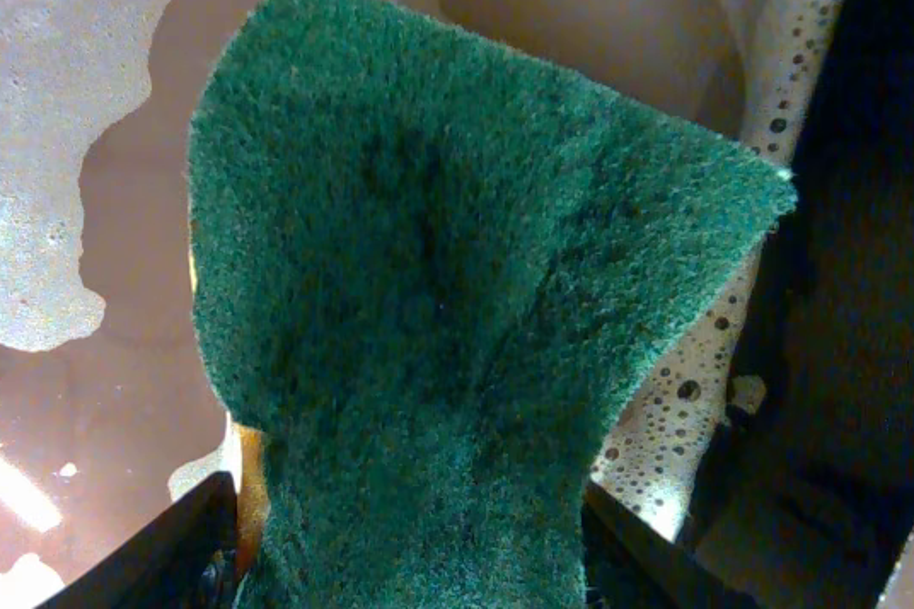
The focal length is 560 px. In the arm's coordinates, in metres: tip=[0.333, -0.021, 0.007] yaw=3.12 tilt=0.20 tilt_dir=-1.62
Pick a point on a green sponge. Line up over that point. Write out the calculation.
Green sponge: pixel (474, 231)
Where the gripper would land: (392, 499)
Gap right in the picture ≈ 0.012 m
Gap up in the picture ≈ 0.046 m
Picture right, in the arm's axes = (cos(yaw), sin(yaw)) = (cos(3.12), sin(3.12)) = (-1.000, 0.022)
Picture up, in the arm's axes = (-sin(yaw), cos(yaw)) = (-0.022, -1.000)
Move = gap right * picture right + gap up * picture up = 0.012 * (-1.000, 0.022) + 0.046 * (-0.022, -1.000) = (-0.013, -0.046) m
Goal = tip + move = (0.333, -0.021) + (-0.013, -0.046) = (0.320, -0.067) m
Distance to move = sqrt((-0.013)^2 + (-0.046)^2) = 0.048 m
Lined up already (within 0.02 m)? 0.048 >= 0.02, so no
